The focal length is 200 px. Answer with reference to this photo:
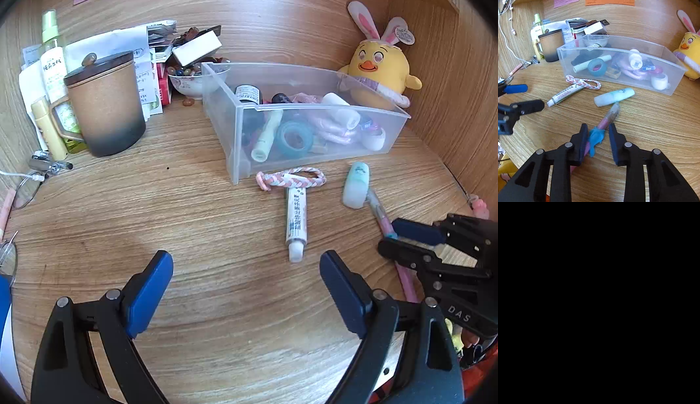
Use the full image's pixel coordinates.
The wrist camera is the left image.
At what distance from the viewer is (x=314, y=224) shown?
16.4 centimetres

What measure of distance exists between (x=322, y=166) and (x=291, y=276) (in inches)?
5.33

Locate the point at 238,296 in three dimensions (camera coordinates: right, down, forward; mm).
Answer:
(-7, 63, 123)

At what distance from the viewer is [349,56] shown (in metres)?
0.365

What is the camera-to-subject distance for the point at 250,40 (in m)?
0.304

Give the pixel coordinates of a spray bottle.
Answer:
[51, 52]

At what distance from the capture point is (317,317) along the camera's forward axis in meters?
0.115

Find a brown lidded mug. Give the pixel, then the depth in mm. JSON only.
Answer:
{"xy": [105, 107], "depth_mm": 156}

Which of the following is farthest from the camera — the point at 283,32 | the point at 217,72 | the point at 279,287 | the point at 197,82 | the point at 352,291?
the point at 283,32

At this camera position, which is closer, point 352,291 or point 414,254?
point 352,291

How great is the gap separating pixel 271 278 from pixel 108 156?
23.0 cm

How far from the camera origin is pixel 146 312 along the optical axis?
0.070m

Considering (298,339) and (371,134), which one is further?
(371,134)

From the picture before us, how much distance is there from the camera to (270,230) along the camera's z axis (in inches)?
6.23

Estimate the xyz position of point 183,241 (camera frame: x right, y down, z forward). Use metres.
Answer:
(-0.050, 0.030, 0.146)

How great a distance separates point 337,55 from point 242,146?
43.2cm

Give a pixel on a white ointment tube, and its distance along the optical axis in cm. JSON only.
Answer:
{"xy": [296, 219], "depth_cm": 14.9}

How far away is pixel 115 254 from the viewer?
0.130 meters

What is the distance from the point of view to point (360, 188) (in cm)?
17.8

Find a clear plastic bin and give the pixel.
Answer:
(332, 108)

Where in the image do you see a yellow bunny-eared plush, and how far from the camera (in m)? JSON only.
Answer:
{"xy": [378, 65], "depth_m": 0.275}

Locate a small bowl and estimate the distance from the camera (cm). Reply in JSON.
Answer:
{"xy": [194, 81], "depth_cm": 25.8}

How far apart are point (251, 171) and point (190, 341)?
5.91 inches
